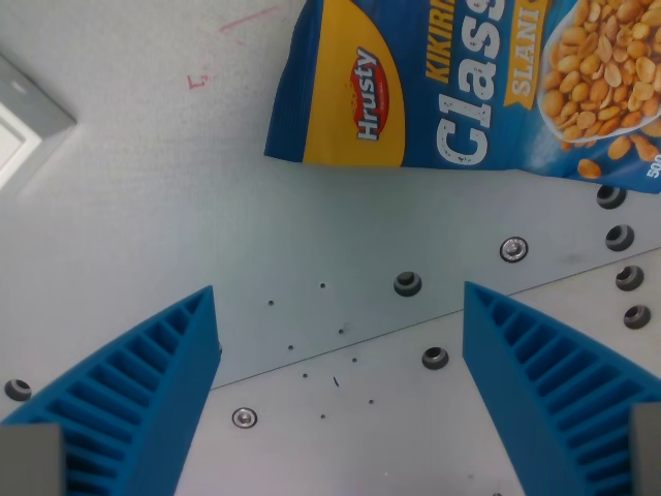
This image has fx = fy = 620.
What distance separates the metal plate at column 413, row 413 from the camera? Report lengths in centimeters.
38.0cm
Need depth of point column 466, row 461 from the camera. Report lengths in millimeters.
397mm
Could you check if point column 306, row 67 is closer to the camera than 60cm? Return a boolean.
true
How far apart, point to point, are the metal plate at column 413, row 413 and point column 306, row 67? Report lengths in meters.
0.216m
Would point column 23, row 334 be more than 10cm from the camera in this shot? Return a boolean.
true
